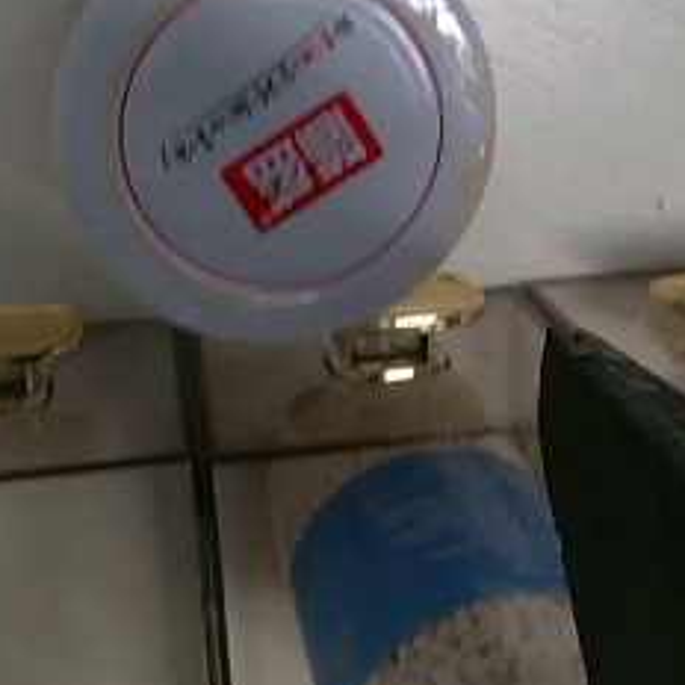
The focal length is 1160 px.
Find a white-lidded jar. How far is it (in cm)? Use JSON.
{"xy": [273, 98], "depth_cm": 15.7}
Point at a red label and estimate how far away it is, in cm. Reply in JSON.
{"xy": [311, 157], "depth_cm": 16.1}
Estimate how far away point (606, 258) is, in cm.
27.3
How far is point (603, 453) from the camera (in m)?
0.119
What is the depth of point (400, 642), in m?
0.184
